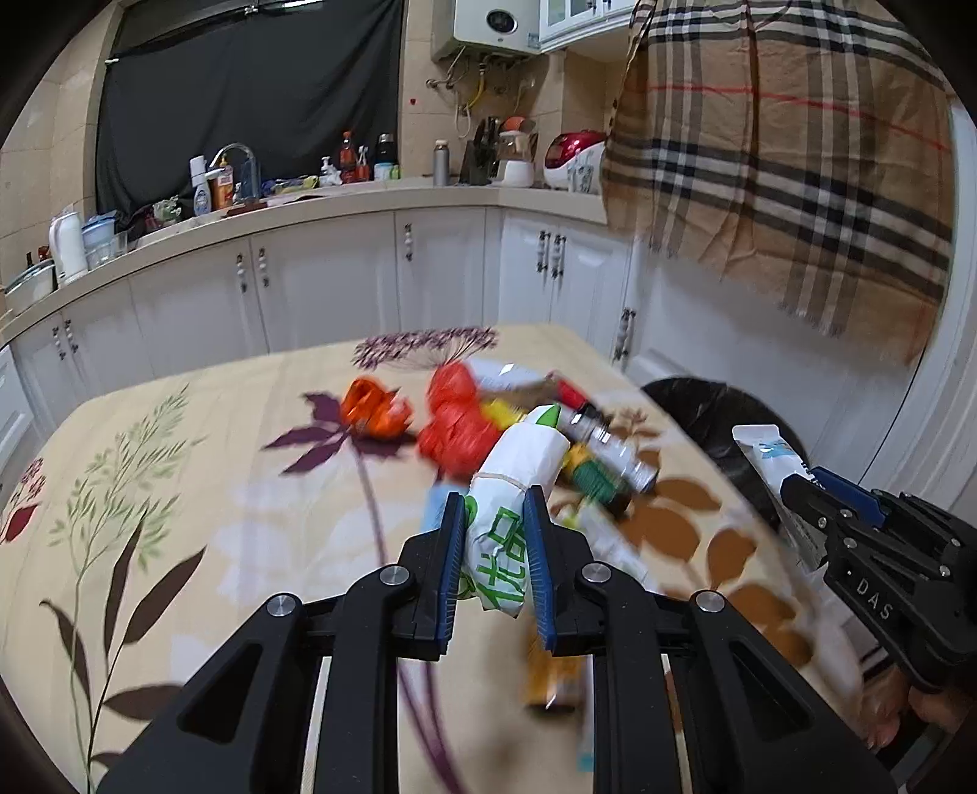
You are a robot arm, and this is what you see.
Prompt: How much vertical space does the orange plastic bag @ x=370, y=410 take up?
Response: 3.7cm

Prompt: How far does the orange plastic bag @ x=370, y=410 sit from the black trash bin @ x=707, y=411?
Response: 51.6cm

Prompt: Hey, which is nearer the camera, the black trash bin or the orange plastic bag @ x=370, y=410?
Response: The orange plastic bag

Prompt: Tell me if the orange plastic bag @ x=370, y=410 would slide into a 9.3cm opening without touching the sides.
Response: Yes

